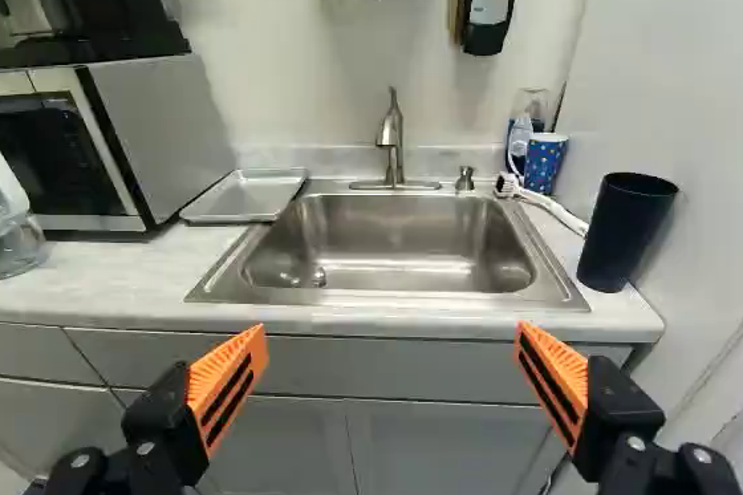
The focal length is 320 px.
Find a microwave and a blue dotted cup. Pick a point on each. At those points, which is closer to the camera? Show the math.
Microwave: at (112, 145), depth ≈ 55.5 cm
Blue dotted cup: at (548, 146), depth ≈ 74.1 cm
Depths: 55.5 < 74.1
Closer: microwave
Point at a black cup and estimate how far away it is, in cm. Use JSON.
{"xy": [633, 202], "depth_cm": 41.7}
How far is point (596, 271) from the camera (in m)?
0.50
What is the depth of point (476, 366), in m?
0.52
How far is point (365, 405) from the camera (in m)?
0.59
